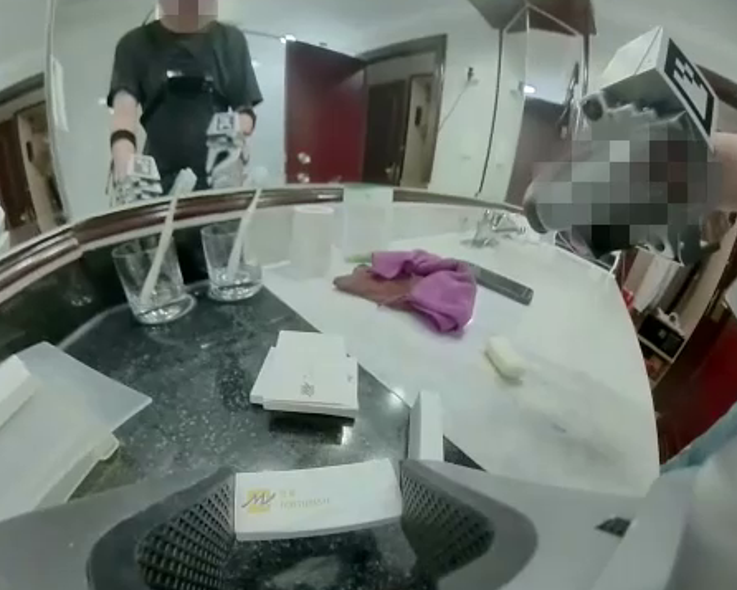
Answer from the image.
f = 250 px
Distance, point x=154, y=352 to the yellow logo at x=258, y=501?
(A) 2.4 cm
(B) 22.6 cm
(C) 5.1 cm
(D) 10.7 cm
(B)

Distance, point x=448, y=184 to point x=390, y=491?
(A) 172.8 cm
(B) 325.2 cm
(A)

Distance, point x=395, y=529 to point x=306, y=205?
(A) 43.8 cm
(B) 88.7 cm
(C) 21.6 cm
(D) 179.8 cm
(A)

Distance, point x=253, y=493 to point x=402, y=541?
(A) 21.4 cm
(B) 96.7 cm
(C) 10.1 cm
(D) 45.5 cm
(C)

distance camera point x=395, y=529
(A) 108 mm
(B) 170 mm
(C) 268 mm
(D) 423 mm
(A)

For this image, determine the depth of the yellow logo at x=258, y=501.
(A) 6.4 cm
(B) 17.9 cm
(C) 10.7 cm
(A)

